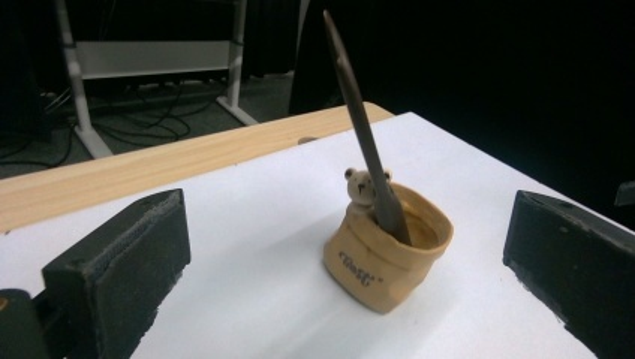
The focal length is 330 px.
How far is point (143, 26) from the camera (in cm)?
143.3
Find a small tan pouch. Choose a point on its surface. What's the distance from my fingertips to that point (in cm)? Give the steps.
Where the fingertips would meet: at (345, 201), depth ≈ 11.4 cm
Small tan pouch: at (379, 267), depth ≈ 23.1 cm
Forward = object depth − fingertip depth = 23.1 − 11.4 = 11.7 cm
Right of the fingertips ≈ 3.5 cm
Down from the fingertips ≈ 5.5 cm
Straight-line distance = √(forward² + right² + down²) = √(11.7² + 3.5² + 5.5²) = 13.4 cm
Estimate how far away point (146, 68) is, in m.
1.462
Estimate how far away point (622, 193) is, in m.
0.348
